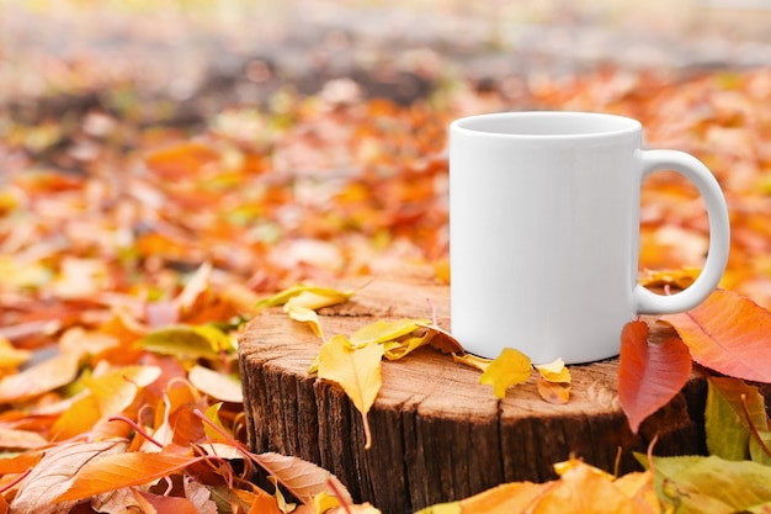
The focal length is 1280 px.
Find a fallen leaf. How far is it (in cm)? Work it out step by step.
Position in the image: (123, 472)
Edge pixels: (52, 498), (202, 457)
Size in the image = sqrt((202 - 52)^2 + (498 - 457)^2) = 156 px
Real size ≈ 6.5 cm
Distance = focal length * real size / size in the image = 1280 * 6.5 / 156 = 53.3 cm
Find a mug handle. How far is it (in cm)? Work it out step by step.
Position in the image: (714, 234)
Edge pixels: (686, 310), (692, 155)
Size in the image = sqrt((692 - 686)^2 + (310 - 155)^2) = 155 px
Real size ≈ 6.5 cm
Distance = focal length * real size / size in the image = 1280 * 6.5 / 155 = 53.7 cm
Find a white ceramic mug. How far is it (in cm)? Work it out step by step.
Position in the image: (558, 232)
Edge pixels: (452, 311), (674, 150)
Size in the image = sqrt((674 - 452)^2 + (311 - 150)^2) = 274 px
Real size ≈ 11.4 cm
Distance = focal length * real size / size in the image = 1280 * 11.4 / 274 = 53.3 cm
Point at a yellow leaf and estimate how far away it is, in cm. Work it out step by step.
Position in the image: (354, 372)
Edge pixels: (336, 335), (371, 444)
Size in the image = sqrt((371 - 336)^2 + (444 - 335)^2) = 114 px
Real size ≈ 4.7 cm
Distance = focal length * real size / size in the image = 1280 * 4.7 / 114 = 52.8 cm
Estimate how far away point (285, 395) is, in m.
0.551
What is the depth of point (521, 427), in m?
0.504
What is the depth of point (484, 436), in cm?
50.6
